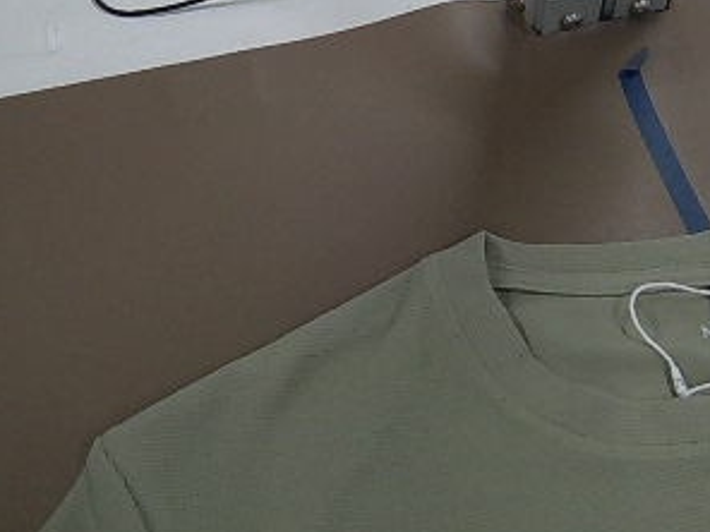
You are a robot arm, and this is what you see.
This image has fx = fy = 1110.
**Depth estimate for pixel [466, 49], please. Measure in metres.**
about 0.505 metres

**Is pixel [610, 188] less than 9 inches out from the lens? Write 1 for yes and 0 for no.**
0

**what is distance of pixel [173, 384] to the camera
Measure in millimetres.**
about 418 millimetres

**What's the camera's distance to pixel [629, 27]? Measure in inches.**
about 20.0 inches

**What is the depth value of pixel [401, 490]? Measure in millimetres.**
about 391 millimetres

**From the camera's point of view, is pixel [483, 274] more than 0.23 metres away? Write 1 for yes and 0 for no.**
1

